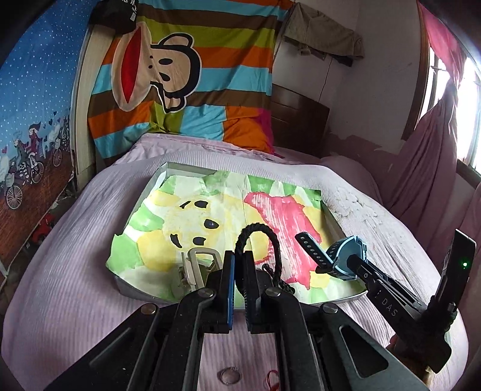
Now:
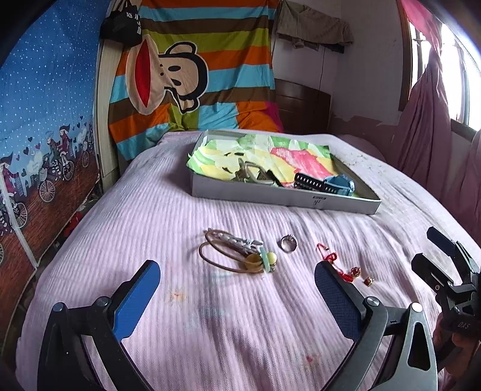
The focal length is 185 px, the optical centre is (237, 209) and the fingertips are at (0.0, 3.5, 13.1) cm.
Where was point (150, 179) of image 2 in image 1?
[76, 260]
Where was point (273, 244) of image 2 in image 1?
[211, 378]
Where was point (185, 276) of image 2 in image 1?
out of view
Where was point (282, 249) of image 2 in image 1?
[222, 381]
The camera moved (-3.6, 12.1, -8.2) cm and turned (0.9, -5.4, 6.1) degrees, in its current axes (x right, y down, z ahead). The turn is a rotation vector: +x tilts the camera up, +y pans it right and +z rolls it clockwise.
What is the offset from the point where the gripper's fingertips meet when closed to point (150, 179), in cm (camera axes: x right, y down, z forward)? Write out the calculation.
Match in image 1: (76, 260)
Lens distortion: too large to triangulate
Estimated depth ≈ 23.5 cm
Right of the camera ≈ -12.1 cm
Down from the camera ≈ -4.2 cm
From the fingertips = (right, down, depth) - fingertips = (-12.1, -4.2, 23.5) - (0.0, 3.5, 13.1) = (-12.1, -7.7, 10.4) cm
Between the fingers? no
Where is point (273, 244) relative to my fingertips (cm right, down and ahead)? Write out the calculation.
Match in image 1: (211, 378)
Lens distortion: too large to triangulate
Estimated depth ≈ 19.7 cm
Right of the camera ≈ 4.0 cm
Down from the camera ≈ 3.8 cm
From the fingertips = (right, down, depth) - fingertips = (4.0, 3.8, 19.7) - (0.0, 3.5, 13.1) = (4.0, 0.3, 6.6) cm
Between the fingers? no
